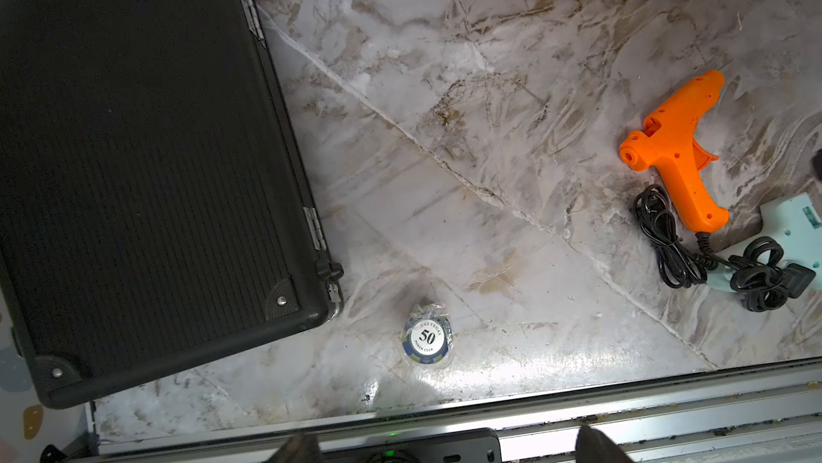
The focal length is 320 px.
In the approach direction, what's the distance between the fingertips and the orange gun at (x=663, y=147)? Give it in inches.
9.0 in.
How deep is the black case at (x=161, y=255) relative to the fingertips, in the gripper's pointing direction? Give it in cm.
13.7 cm.
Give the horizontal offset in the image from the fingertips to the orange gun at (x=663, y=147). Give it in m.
Right by 0.185 m.
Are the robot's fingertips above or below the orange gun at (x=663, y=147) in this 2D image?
Below.
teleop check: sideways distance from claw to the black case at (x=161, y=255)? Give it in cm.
Left by 19.6 cm.
